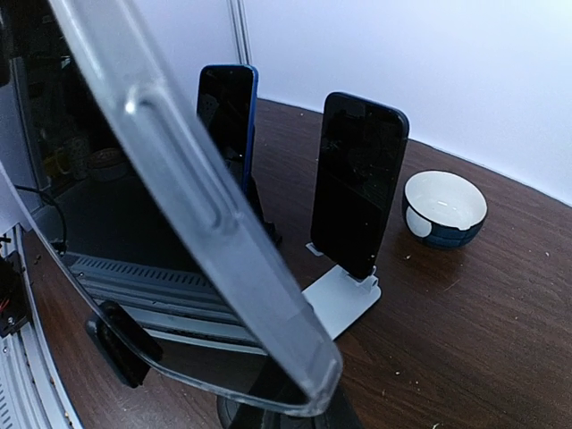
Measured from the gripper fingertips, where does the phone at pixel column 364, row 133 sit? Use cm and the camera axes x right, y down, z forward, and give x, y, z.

(4.9, -10.9, 10.9)

